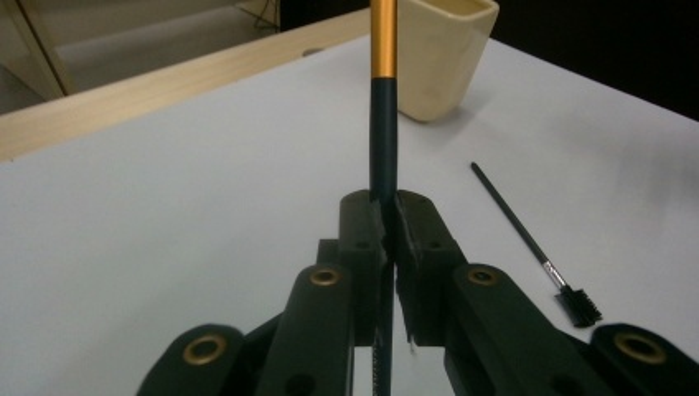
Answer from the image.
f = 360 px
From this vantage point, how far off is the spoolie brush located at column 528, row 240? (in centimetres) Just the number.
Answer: 28.0
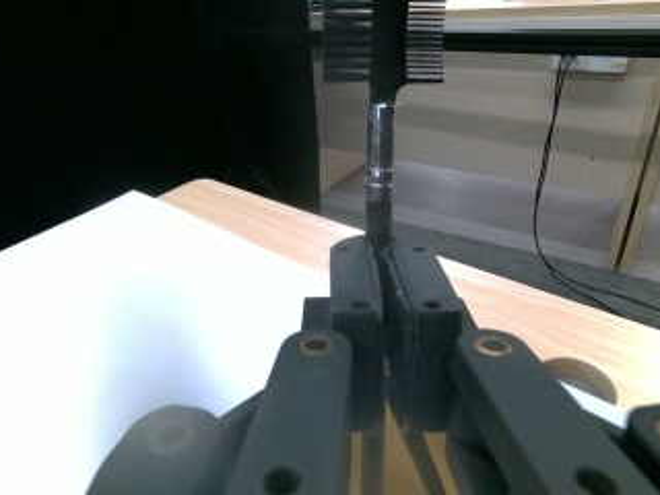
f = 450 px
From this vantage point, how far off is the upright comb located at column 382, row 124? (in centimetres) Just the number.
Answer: 10.3
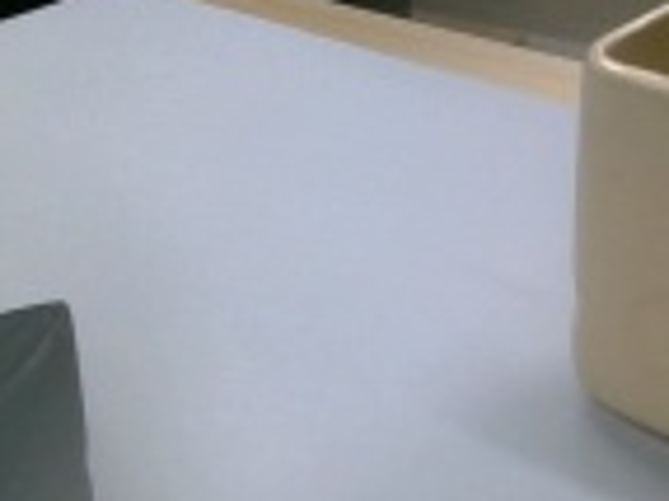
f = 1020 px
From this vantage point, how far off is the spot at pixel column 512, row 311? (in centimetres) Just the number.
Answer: 35.0
